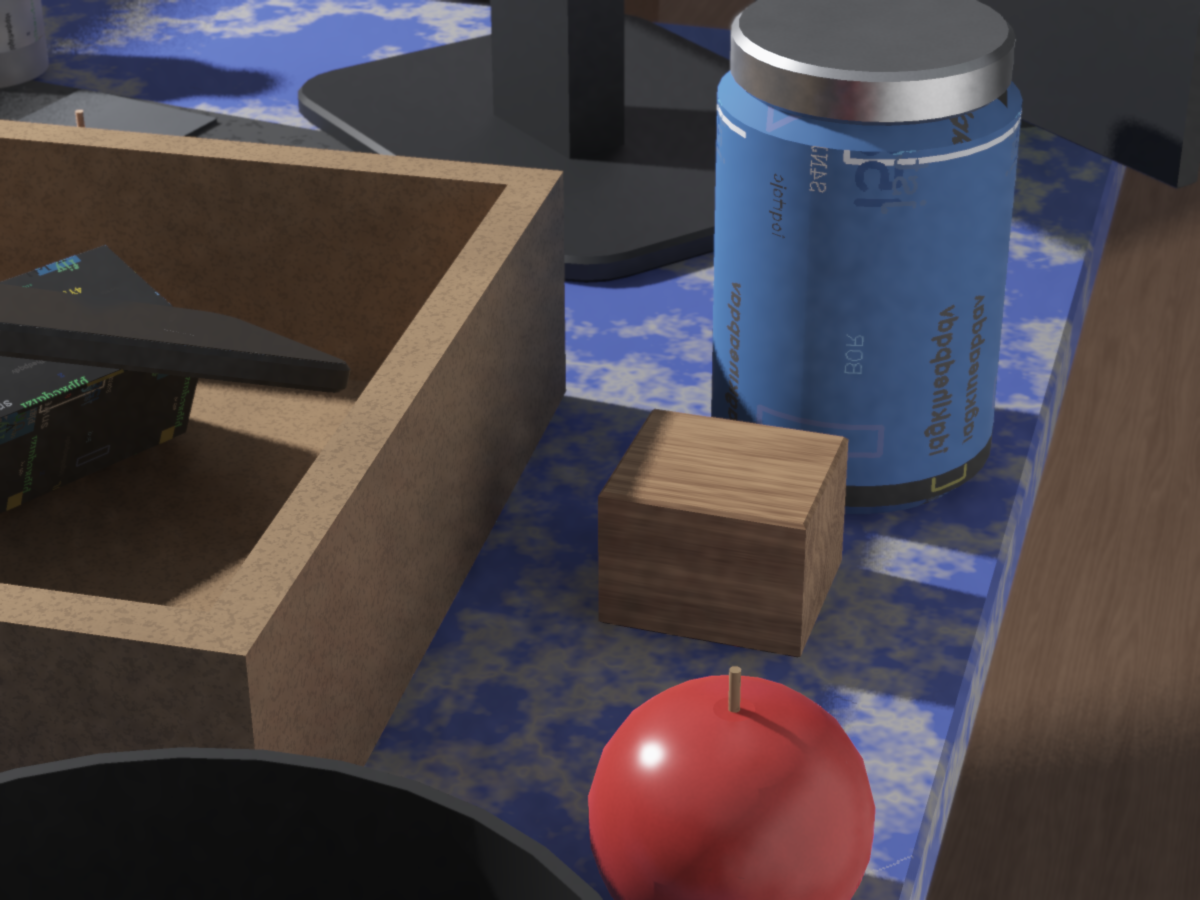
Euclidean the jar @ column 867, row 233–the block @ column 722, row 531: 9.2cm
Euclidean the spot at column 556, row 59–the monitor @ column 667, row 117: 6.6cm
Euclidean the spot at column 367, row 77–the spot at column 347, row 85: 1.2cm
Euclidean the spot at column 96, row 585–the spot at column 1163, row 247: 199.0cm
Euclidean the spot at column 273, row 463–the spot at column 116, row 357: 11.7cm
